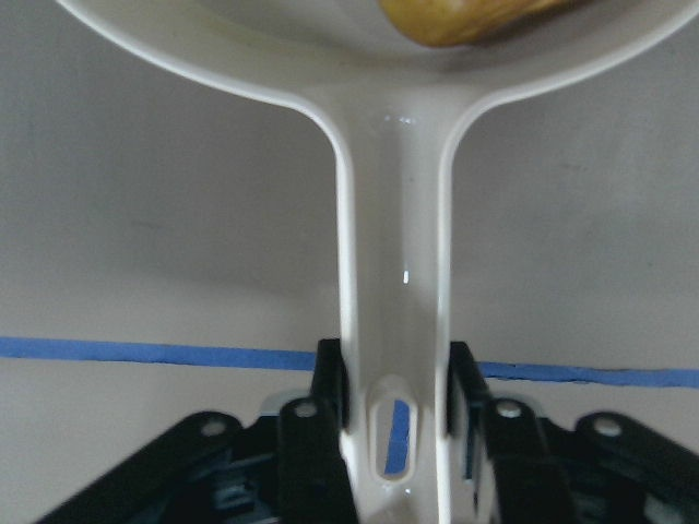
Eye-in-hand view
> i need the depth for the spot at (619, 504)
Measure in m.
Approximately 0.098 metres.
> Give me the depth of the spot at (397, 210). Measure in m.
Approximately 0.144 metres.
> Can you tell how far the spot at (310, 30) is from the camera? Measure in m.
Approximately 0.166 metres.
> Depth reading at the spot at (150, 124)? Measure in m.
Approximately 0.186 metres.
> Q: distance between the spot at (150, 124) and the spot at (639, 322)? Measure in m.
Approximately 0.218 metres.
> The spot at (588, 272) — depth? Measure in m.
Approximately 0.214 metres.
